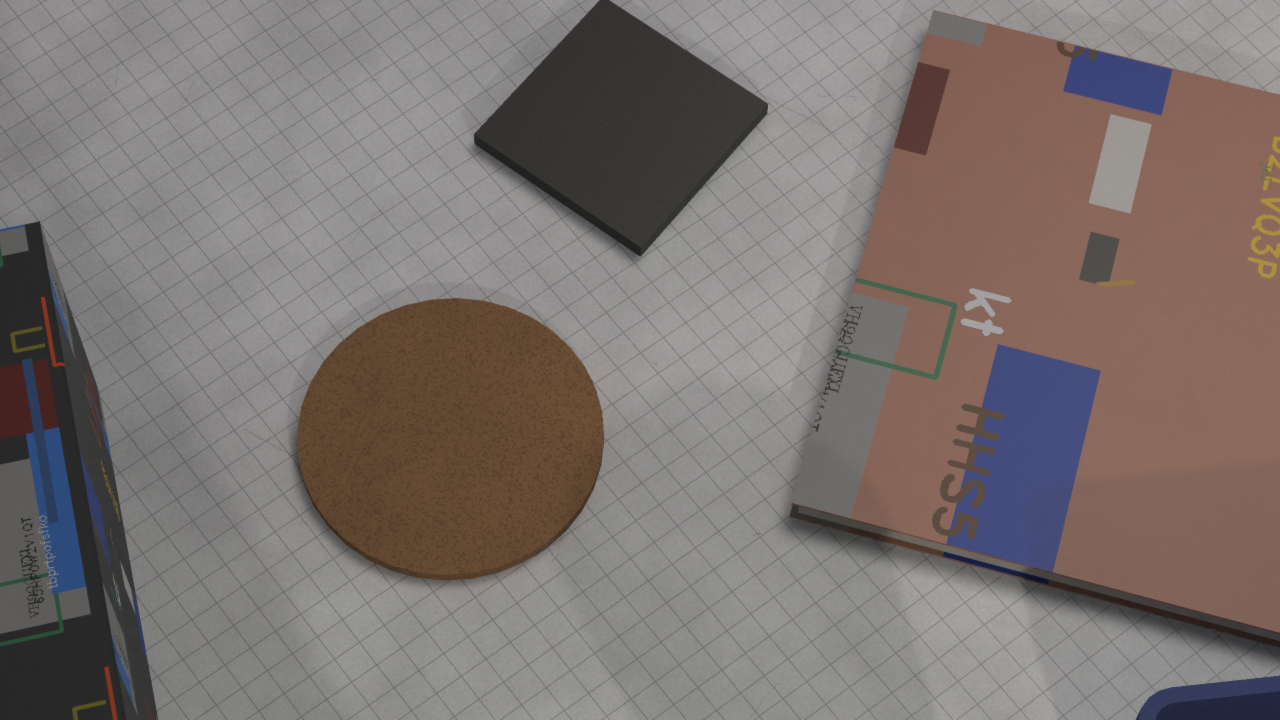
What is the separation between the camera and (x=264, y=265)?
2.687 ft

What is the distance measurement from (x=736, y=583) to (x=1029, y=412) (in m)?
0.096

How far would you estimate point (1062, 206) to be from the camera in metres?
0.821

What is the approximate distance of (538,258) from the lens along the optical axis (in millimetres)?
821

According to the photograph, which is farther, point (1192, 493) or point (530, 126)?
point (530, 126)

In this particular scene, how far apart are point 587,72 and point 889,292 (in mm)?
115

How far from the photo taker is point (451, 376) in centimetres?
79.9

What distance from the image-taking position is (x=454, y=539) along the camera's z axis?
0.776 meters

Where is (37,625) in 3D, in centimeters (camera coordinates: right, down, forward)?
(-14.1, 6.2, 66.1)

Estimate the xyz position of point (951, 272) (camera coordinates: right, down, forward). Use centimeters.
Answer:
(8.9, -2.5, 81.0)

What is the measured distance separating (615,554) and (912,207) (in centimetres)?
13.6

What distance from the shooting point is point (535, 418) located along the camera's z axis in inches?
31.24

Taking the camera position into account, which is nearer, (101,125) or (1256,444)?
(1256,444)

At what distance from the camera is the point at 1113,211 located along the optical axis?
82.0 cm

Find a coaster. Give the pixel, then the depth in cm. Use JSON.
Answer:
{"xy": [450, 439], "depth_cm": 79.0}

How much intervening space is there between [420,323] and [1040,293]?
0.581ft

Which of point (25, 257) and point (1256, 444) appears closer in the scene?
point (25, 257)

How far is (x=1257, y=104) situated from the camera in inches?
32.98
